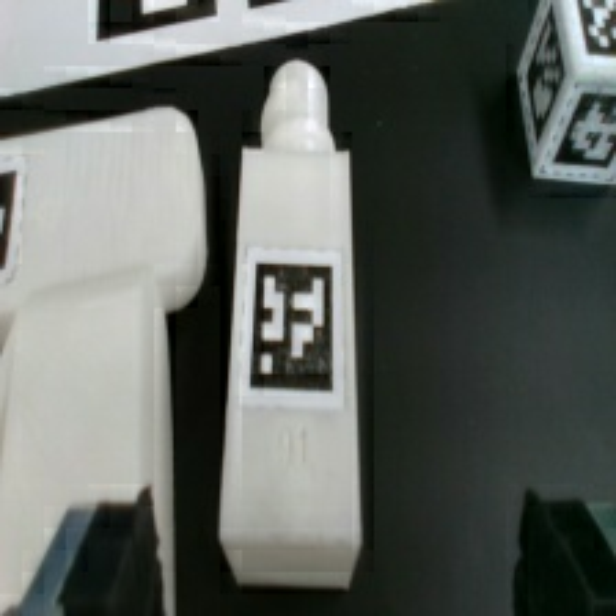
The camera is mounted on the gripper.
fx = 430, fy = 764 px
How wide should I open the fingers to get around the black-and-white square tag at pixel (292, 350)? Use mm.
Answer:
22 mm wide.
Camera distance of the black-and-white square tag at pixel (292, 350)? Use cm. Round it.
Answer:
Its depth is about 10 cm.
